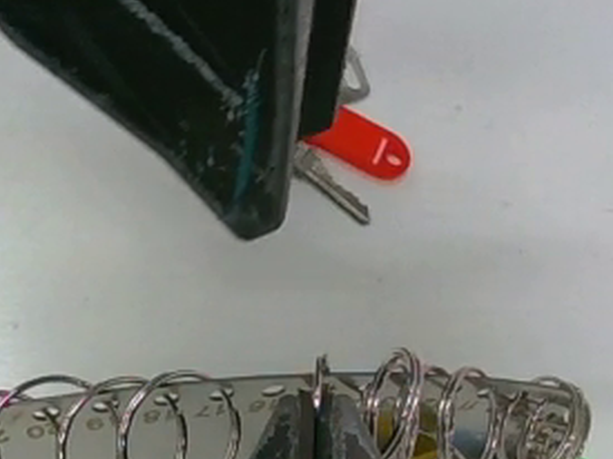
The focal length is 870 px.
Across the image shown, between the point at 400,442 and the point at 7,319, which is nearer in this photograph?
the point at 400,442

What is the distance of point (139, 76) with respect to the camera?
0.173 meters

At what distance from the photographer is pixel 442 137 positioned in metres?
0.334

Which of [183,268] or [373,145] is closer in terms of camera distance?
[183,268]

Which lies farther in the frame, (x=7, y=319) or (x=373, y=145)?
(x=373, y=145)

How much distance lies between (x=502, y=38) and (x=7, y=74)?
7.62 inches

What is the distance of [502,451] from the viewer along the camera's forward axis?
0.176 metres

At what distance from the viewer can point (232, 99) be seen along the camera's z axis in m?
0.172

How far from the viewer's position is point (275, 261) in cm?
29.4

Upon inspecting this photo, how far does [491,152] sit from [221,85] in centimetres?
18.8

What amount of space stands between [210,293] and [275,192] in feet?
0.340

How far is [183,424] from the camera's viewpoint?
146mm

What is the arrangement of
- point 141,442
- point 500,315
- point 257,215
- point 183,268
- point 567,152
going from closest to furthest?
point 141,442 → point 257,215 → point 183,268 → point 500,315 → point 567,152

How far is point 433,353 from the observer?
0.293 m

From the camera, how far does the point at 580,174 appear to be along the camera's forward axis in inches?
13.49

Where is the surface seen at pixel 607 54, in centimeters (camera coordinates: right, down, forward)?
(12.8, -7.4, 37.5)

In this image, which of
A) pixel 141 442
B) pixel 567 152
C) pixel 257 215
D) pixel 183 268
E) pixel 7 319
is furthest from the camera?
pixel 567 152

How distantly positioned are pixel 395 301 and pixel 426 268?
0.061 feet

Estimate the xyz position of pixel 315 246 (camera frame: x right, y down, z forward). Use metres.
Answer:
(0.003, 0.006, 0.300)

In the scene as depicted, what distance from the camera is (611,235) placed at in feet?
1.094

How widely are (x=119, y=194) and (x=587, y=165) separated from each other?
0.182 m

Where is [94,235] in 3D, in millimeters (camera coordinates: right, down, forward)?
(-68, 2, 283)

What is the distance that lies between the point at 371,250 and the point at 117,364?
0.315ft
